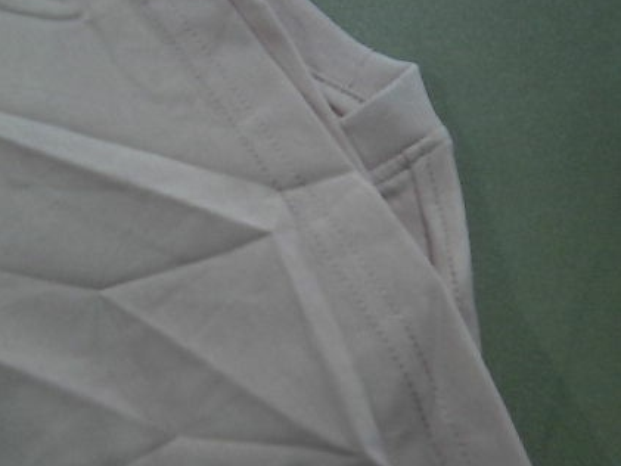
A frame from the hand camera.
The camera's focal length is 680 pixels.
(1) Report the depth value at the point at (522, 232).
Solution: About 17.4 cm.
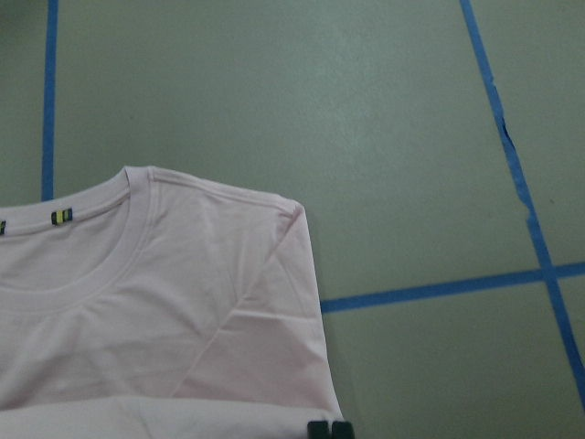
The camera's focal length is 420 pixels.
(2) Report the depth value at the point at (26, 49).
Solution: About 40.1 cm.
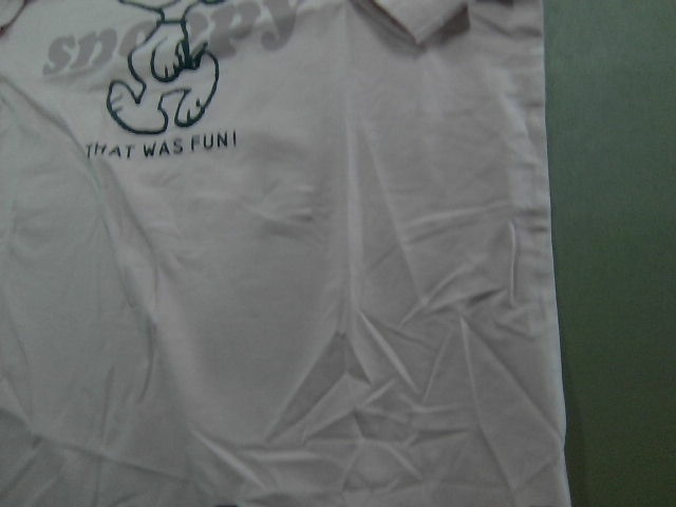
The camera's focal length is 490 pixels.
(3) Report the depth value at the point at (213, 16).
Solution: About 33.5 cm.
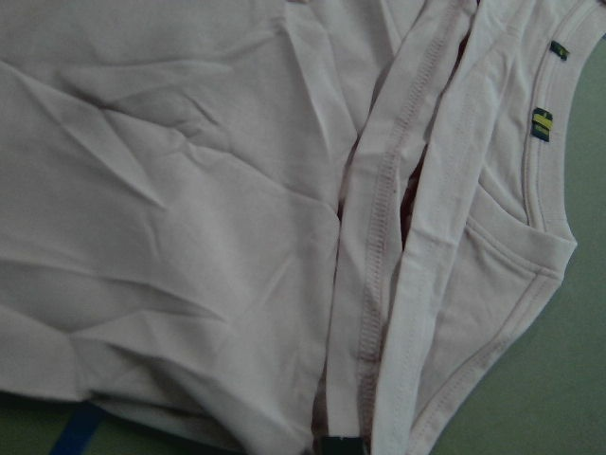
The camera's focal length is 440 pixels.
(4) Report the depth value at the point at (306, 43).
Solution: About 20.8 cm.
